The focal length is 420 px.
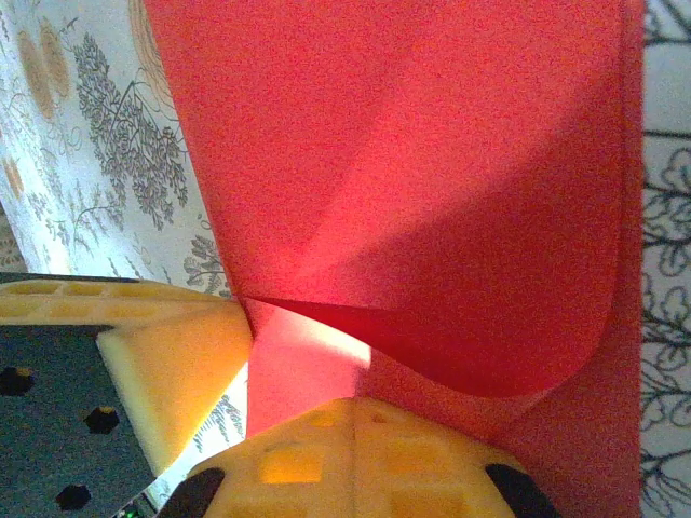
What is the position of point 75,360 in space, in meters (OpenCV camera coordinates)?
(-0.053, 0.020, 0.081)

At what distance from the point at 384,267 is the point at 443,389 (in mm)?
23

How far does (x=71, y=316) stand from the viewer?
9.2 centimetres

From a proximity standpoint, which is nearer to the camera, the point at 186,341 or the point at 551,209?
the point at 551,209

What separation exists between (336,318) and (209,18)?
6.8 cm

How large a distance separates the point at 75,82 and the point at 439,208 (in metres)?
0.169

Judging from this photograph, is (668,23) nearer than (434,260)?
Yes

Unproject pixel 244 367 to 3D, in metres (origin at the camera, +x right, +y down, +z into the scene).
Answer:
(-0.033, 0.034, 0.132)

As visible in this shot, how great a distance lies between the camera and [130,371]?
8.4 cm

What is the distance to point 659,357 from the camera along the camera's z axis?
1.88 inches

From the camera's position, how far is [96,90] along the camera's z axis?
5.84 inches

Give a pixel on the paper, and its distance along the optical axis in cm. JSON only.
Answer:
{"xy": [410, 162], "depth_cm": 6.3}

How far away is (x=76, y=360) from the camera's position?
0.081m

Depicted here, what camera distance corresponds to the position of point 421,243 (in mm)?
67

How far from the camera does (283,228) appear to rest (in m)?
0.092

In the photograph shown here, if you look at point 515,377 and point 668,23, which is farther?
point 515,377

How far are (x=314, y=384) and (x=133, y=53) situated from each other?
105 mm

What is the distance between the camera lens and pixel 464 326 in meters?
0.065
